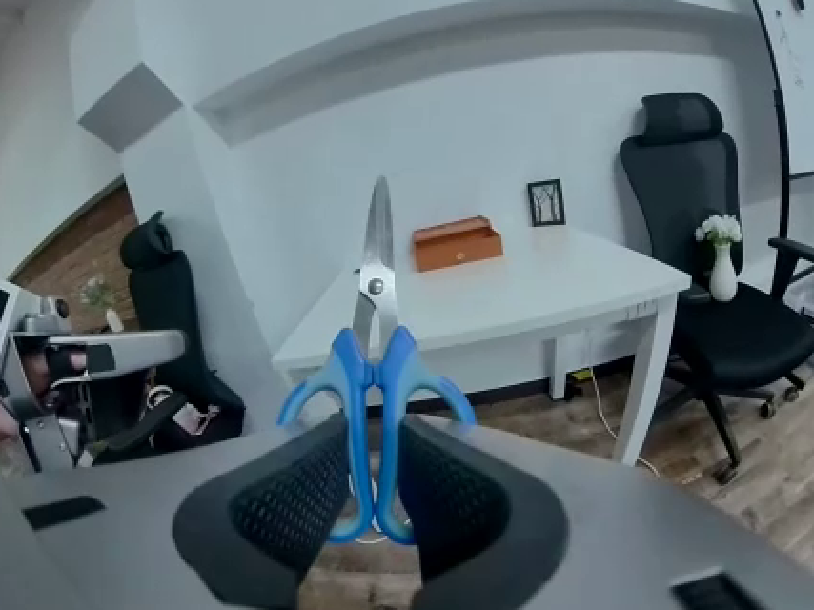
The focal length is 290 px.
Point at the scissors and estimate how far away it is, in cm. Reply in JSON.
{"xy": [349, 372], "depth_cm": 11.7}
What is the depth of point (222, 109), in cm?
110.7
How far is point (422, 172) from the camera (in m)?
1.110
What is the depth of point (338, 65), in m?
1.026
